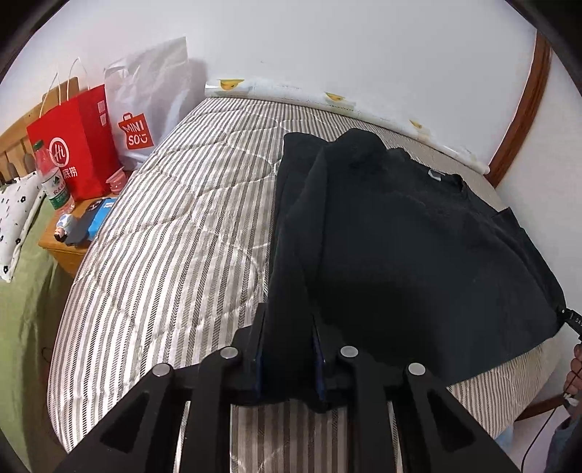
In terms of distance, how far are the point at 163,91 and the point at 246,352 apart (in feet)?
1.75

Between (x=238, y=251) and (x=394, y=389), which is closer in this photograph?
(x=394, y=389)

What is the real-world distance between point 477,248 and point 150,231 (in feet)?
1.29

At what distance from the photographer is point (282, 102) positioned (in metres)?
0.43

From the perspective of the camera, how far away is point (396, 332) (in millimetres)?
144

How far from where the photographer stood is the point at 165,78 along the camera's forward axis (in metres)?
0.32

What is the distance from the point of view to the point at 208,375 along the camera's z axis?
0.06m

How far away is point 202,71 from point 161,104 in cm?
14.2

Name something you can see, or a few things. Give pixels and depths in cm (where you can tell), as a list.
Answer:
- small nightstand (60, 251)
- water bottle (52, 178)
- white Miniso bag (149, 104): 33.4 cm
- red shopping bag (78, 146)
- bed (182, 225): 18.5 cm
- black sweater (399, 246): 19.2 cm

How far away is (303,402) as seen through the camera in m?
0.12

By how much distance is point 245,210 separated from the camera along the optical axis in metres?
0.21

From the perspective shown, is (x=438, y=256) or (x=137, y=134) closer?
(x=438, y=256)

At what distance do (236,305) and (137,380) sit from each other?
0.301 feet

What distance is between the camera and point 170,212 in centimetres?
19.3

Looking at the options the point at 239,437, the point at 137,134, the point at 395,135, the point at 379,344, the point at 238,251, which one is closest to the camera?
the point at 239,437

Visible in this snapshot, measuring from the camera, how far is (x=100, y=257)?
0.15 meters

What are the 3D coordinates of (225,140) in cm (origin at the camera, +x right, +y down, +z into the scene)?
(-9.1, -16.3, 28.9)

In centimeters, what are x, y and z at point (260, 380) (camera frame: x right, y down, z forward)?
(-1.0, 4.5, 6.9)
